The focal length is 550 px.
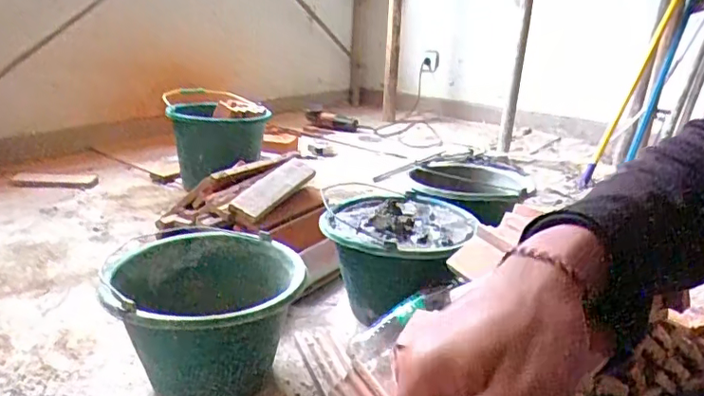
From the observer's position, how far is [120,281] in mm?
807

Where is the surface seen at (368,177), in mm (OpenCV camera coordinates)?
(59, -72, 1956)

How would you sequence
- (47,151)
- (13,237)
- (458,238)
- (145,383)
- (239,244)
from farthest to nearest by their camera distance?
(47,151), (13,237), (458,238), (239,244), (145,383)

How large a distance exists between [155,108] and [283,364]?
150.1 centimetres

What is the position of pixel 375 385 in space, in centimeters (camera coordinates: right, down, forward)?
(3.1, 25.0, 73.7)

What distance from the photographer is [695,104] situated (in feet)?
5.364

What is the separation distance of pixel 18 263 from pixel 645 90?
187.4 cm

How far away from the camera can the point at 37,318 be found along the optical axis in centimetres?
97.2

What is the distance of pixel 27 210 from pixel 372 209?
94.8cm

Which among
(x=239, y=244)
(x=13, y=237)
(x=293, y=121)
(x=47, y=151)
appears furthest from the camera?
(x=293, y=121)

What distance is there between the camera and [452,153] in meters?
2.027

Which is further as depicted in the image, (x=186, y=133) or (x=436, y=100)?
(x=436, y=100)

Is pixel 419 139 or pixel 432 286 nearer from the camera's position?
pixel 432 286

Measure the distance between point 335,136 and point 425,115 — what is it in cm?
77.1

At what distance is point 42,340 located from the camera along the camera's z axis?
2.963ft

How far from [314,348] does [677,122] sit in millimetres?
1487

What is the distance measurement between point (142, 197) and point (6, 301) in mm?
587

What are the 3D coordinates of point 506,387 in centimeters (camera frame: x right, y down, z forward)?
(6.2, 7.7, 22.2)

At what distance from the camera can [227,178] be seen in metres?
1.158

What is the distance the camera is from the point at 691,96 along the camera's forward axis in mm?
1657

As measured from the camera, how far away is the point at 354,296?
0.994 m

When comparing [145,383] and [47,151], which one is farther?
[47,151]

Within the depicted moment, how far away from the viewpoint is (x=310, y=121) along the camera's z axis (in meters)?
2.371
